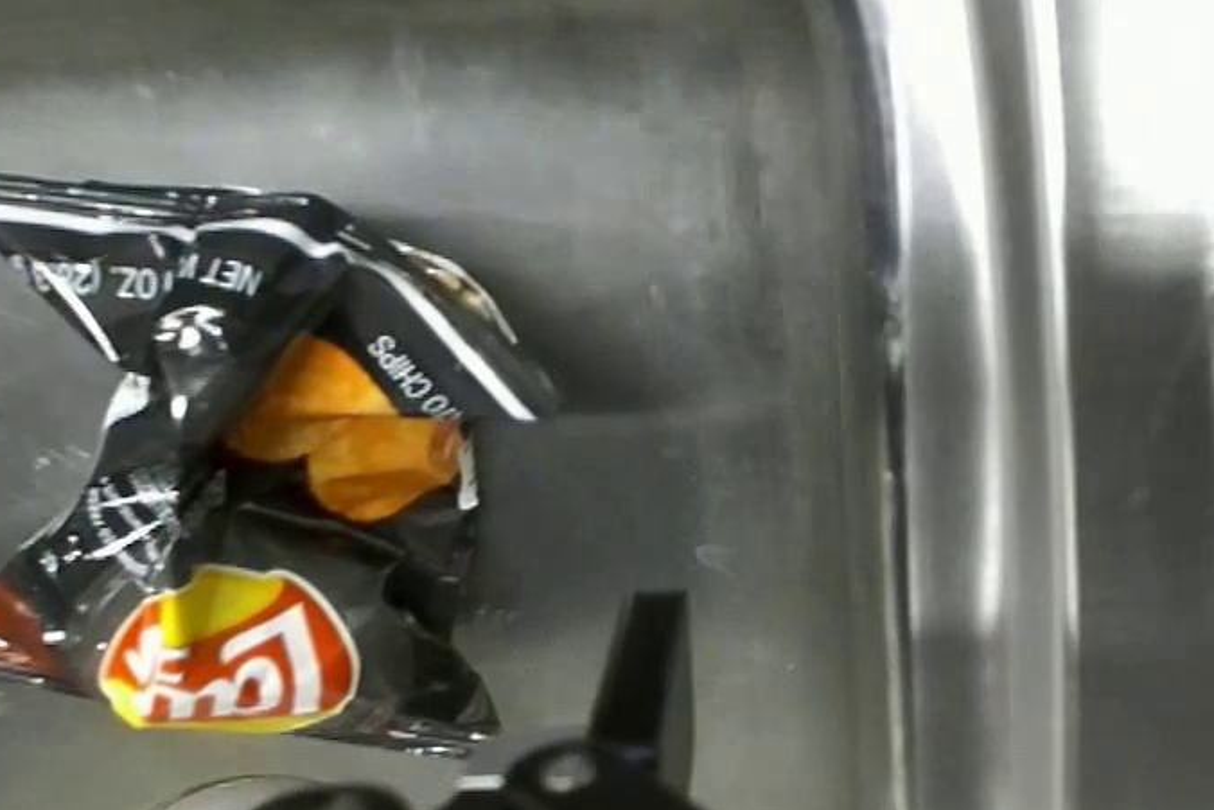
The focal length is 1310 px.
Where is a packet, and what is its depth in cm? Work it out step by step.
Location: (236, 593)
Edges: (217, 728), (264, 195)
Size in the image = √((264 − 217)² + (728 − 195)²) = 535 px
Physical size ≈ 11.2 cm
Distance from the camera = focal length × physical size ÷ size in the image = 1310 × 11.2 ÷ 535 = 27.4 cm
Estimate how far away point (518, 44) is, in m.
0.289
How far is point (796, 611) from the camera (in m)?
0.332
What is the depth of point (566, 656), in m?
0.343
